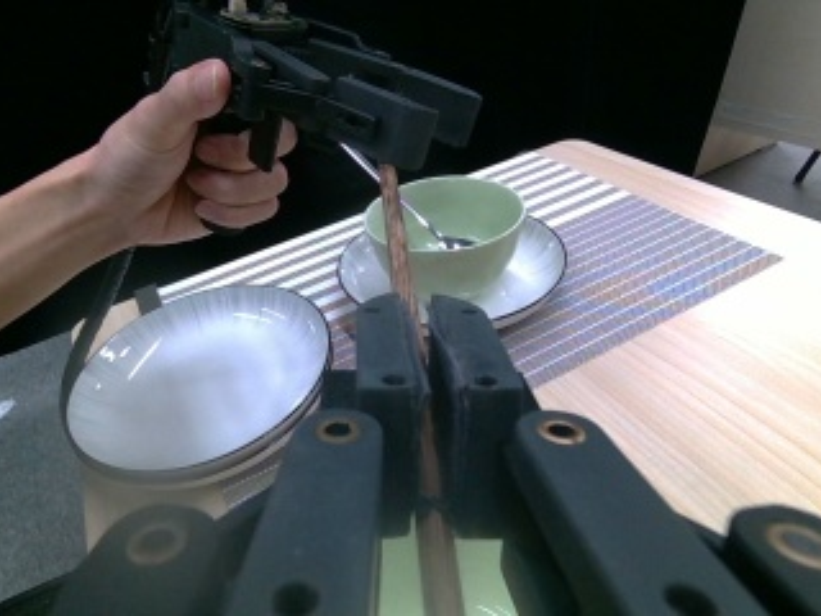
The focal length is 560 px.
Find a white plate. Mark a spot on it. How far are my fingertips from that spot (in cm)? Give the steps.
Where the fingertips would meet: pixel (409, 338), depth ≈ 11.2 cm
White plate: pixel (198, 383), depth ≈ 40.1 cm
Ahead = object depth - fingertip depth = 40.1 - 11.2 = 28.9 cm
Right of the fingertips ≈ -12.9 cm
Down from the fingertips ≈ 4.9 cm
Total distance = sqrt(ahead^2 + right^2 + down^2) = sqrt(28.9^2 + (-12.9)^2 + 4.9^2) = 32.0 cm
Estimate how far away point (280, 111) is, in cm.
21.1
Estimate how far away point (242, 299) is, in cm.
44.3
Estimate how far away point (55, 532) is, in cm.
111.4
